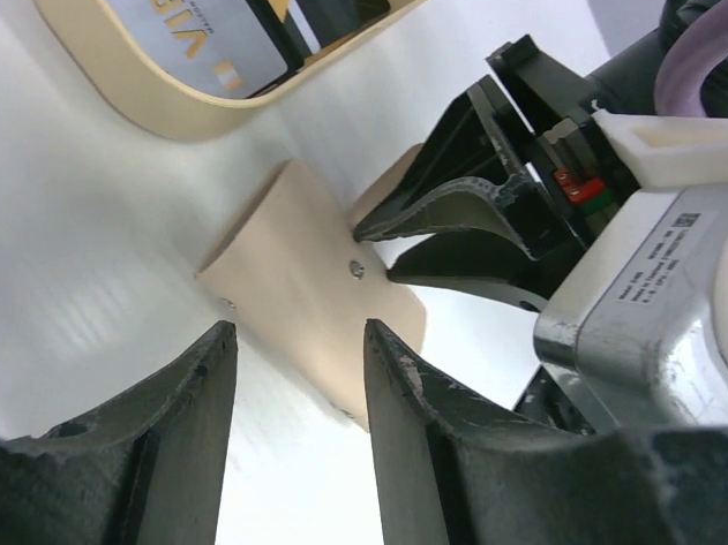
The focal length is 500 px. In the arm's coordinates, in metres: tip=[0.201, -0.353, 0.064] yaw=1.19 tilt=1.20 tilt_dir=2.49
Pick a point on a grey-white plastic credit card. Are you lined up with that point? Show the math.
Grey-white plastic credit card: pixel (197, 31)
Where the gripper would land if lowered straight down: (299, 332)
Gap right in the picture: about -0.024 m
Gap up in the picture: about 0.116 m
Picture right, in the arm's axes = (cos(yaw), sin(yaw)) = (cos(1.19), sin(1.19)) = (0.372, 0.928)
Picture up, in the arm's axes = (-sin(yaw), cos(yaw)) = (-0.928, 0.372)
Move = gap right * picture right + gap up * picture up = -0.024 * (0.372, 0.928) + 0.116 * (-0.928, 0.372) = (-0.117, 0.021) m
Goal = tip + move = (0.201, -0.353) + (-0.117, 0.021) = (0.084, -0.332) m
Distance to move = sqrt((-0.117)^2 + 0.021^2) = 0.119 m
Lined up (within 0.02 m)? 0.119 >= 0.02, so no
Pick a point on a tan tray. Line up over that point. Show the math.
Tan tray: pixel (184, 113)
Where the gripper would land if lowered straight down: (299, 332)
Gap right in the picture: about -0.031 m
Gap up in the picture: about 0.075 m
Picture right, in the arm's axes = (cos(yaw), sin(yaw)) = (cos(1.19), sin(1.19)) = (0.372, 0.928)
Picture up, in the arm's axes = (-sin(yaw), cos(yaw)) = (-0.928, 0.372)
Move = gap right * picture right + gap up * picture up = -0.031 * (0.372, 0.928) + 0.075 * (-0.928, 0.372) = (-0.081, -0.001) m
Goal = tip + move = (0.201, -0.353) + (-0.081, -0.001) = (0.120, -0.354) m
Distance to move = sqrt((-0.081)^2 + (-0.001)^2) = 0.081 m
Lined up before the move (within 0.02 m)? 0.081 >= 0.02, so no
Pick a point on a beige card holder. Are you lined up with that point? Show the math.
Beige card holder: pixel (302, 280)
Where the gripper would land if lowered straight down: (299, 332)
Gap right in the picture: about 0.028 m
Gap up in the picture: about 0.026 m
Picture right, in the arm's axes = (cos(yaw), sin(yaw)) = (cos(1.19), sin(1.19)) = (0.372, 0.928)
Picture up, in the arm's axes = (-sin(yaw), cos(yaw)) = (-0.928, 0.372)
Move = gap right * picture right + gap up * picture up = 0.028 * (0.372, 0.928) + 0.026 * (-0.928, 0.372) = (-0.014, 0.036) m
Goal = tip + move = (0.201, -0.353) + (-0.014, 0.036) = (0.187, -0.317) m
Distance to move = sqrt((-0.014)^2 + 0.036^2) = 0.039 m
Lined up (within 0.02 m)? 0.039 >= 0.02, so no
